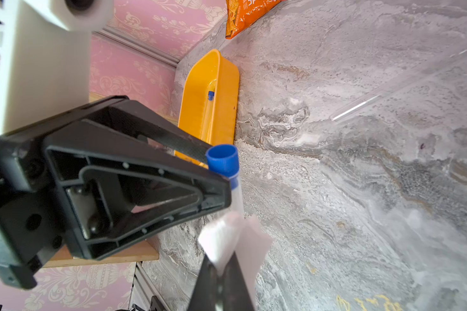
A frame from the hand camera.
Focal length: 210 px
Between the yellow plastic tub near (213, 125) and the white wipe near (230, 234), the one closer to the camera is the white wipe.
